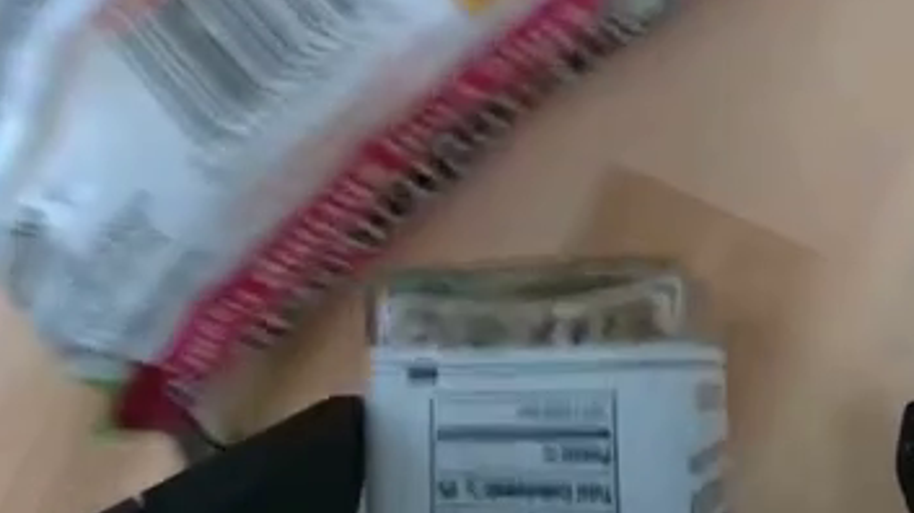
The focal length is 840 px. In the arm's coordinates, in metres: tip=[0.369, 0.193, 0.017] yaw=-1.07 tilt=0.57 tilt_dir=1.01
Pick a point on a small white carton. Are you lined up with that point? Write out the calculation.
Small white carton: pixel (545, 506)
Where the gripper would land: (639, 432)
Error right in the picture ≈ -0.007 m
Error up in the picture ≈ -0.007 m
Picture right, in the arm's axes = (cos(yaw), sin(yaw)) = (cos(-1.07), sin(-1.07)) = (0.480, -0.877)
Picture up, in the arm's axes = (-sin(yaw), cos(yaw)) = (0.877, 0.480)
Move = error right × picture right + error up × picture up = -0.007 × (0.480, -0.877) + (-0.007) × (0.877, 0.480) = (-0.009, 0.003) m
New position = tip + move = (0.369, 0.193) + (-0.009, 0.003) = (0.360, 0.196) m
Distance to move = √((-0.009)² + 0.003²) = 0.009 m
Lined up (within 0.02 m)? 0.009 < 0.02, so yes
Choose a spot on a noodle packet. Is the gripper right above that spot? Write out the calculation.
Noodle packet: pixel (288, 66)
Where the gripper would land: (639, 432)
Error right in the picture ≈ -0.045 m
Error up in the picture ≈ 0.050 m
Picture right, in the arm's axes = (cos(yaw), sin(yaw)) = (cos(-1.07), sin(-1.07)) = (0.480, -0.877)
Picture up, in the arm's axes = (-sin(yaw), cos(yaw)) = (0.877, 0.480)
Move = error right × picture right + error up × picture up = -0.045 × (0.480, -0.877) + 0.050 × (0.877, 0.480) = (0.022, 0.063) m
New position = tip + move = (0.369, 0.193) + (0.022, 0.063) = (0.391, 0.256) m
Distance to move = √(0.022² + 0.063²) = 0.067 m
Lined up (within 0.02 m)? 0.067 ≥ 0.02, so no
